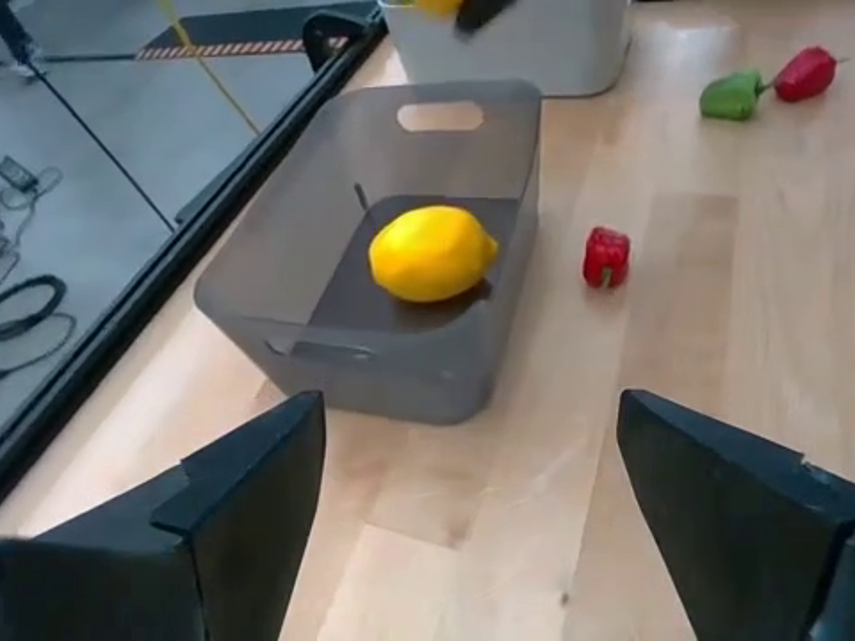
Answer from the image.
Interpolating halfway from the yellow lemon @ 435,248 toward the red pepper @ 608,243, is the new point to the right or left of where you started? Return JSON.

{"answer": "right"}

Suppose the yellow lemon @ 435,248 is rotated so it points at the red pepper @ 608,243. Does it then point right or left in the camera's view? Return JSON.

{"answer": "right"}

If each were laid down on its own shelf, which would need the longer shelf, the yellow lemon @ 435,248 or the red pepper @ 608,243? Return JSON.

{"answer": "the yellow lemon"}

